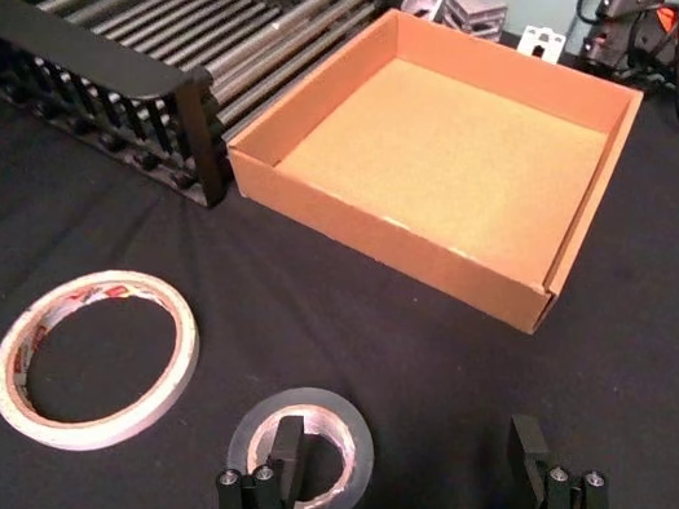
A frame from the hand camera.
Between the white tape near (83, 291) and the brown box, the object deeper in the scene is the brown box.
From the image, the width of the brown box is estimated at 19.9 cm.
